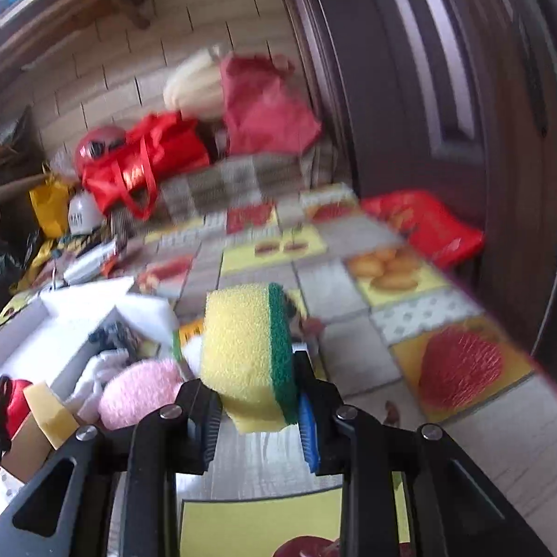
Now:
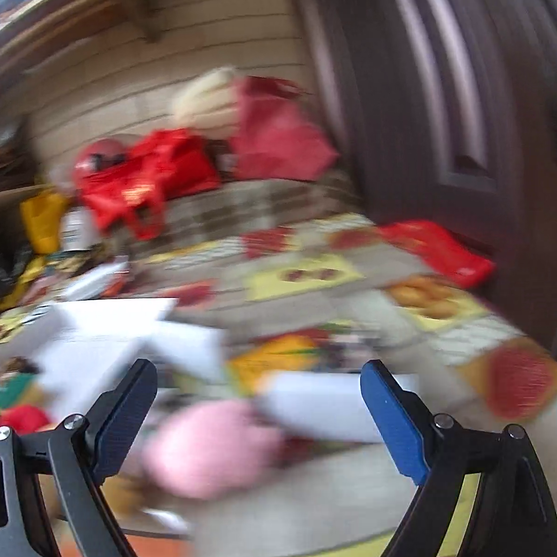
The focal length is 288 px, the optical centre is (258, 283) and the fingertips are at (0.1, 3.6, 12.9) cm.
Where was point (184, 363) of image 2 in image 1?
[144, 330]
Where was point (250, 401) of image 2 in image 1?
[180, 362]
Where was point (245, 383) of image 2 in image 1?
[182, 348]
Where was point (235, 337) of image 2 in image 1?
[196, 308]
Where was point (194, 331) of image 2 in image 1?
[149, 302]
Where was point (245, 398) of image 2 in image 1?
[178, 360]
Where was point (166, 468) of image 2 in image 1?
[101, 410]
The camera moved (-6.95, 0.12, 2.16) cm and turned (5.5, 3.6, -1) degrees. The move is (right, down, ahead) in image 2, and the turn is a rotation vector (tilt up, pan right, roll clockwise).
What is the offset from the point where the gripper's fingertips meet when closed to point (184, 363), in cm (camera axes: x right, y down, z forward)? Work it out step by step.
Same point in image 1: (144, 330)
Lens distortion: too large to triangulate
Depth by eye ≈ 25.6 cm
Right of the camera ≈ -7.0 cm
Down from the camera ≈ 7.4 cm
From the fingertips = (right, down, depth) - fingertips = (-7.0, 7.4, 25.6) - (0.1, 3.6, 12.9) = (-7.1, 3.8, 12.7) cm
If I closed now, would that point be between the fingertips? no
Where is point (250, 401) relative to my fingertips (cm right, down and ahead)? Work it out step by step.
Same point in image 1: (180, 362)
Lens distortion: small
Corrected for the turn = (180, 362) rotated by (-5.5, -3.6, 1) degrees = (156, 393)
Disparity in x = 156 - 250 = -94 px
Pixels from centre = 156 - 258 = -102 px
Depth = (focal length × move right - pixels from centre × move ahead) / disparity = (288 × (-6.95) - (-102) × 2.16) / (-94) = (-2001.6 - (-220.32)) / (-94) = -1781.28 / (-94) = 18.9 cm
Right of the camera ≈ -0.6 cm
Down from the camera ≈ 8.2 cm
From the fingertips = (right, down, depth) - fingertips = (-0.6, 8.2, 18.9) - (0.1, 3.6, 12.9) = (-0.7, 4.6, 6.0) cm
If I closed now, would that point be between the fingertips? no
